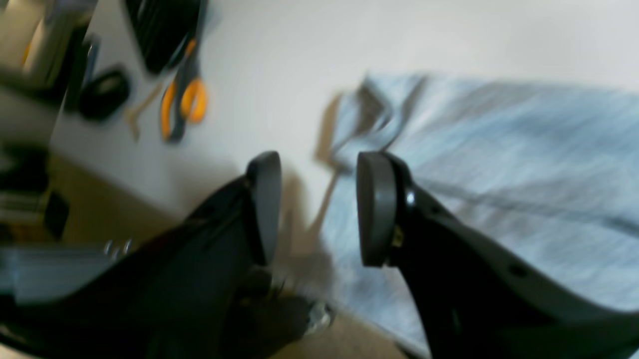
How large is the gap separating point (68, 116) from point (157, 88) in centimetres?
27.0

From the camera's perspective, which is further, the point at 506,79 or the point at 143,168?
the point at 143,168

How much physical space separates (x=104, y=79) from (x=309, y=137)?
1.198 feet

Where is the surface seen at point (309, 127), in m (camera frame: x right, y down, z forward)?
(-0.014, -0.048, 0.236)

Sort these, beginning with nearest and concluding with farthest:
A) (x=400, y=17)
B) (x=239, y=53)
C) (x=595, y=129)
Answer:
(x=595, y=129) < (x=400, y=17) < (x=239, y=53)

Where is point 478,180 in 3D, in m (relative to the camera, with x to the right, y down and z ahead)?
(0.093, -0.001, 0.165)

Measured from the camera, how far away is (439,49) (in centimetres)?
18.8

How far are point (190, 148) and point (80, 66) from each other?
1.202 ft

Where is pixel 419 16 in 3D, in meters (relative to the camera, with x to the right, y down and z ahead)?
(0.070, -0.123, 0.199)

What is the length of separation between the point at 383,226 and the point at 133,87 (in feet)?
1.505

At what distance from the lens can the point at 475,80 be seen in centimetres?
17.3

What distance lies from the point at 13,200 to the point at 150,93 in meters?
2.559

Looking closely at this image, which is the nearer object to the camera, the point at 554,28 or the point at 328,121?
the point at 554,28

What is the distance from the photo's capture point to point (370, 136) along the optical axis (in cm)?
20.1

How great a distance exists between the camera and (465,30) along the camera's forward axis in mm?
181

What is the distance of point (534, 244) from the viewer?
146 mm

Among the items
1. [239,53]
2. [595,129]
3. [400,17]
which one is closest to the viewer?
[595,129]

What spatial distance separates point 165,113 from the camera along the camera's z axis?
0.333 meters

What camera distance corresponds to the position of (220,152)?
0.293 metres

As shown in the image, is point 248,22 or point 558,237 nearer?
point 558,237

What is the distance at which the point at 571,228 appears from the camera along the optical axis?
139 mm

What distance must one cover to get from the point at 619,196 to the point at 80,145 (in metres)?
0.651

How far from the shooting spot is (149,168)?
0.355 meters
